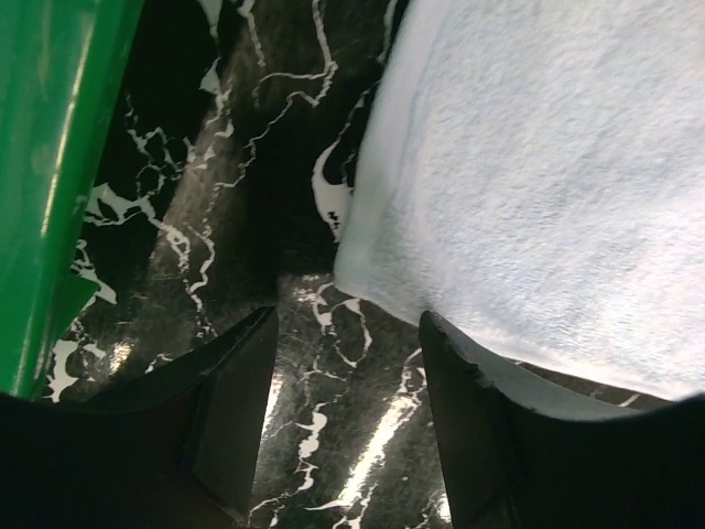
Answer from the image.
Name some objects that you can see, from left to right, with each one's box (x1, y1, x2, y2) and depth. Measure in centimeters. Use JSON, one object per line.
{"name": "green plastic container", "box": [0, 0, 143, 398], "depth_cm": 6.2}
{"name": "white cloth", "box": [336, 0, 705, 399], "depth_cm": 14.9}

